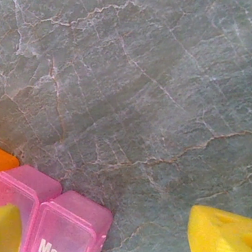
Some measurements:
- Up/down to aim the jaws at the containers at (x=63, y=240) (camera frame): down
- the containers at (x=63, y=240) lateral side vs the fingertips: left
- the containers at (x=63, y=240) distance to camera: 4 in
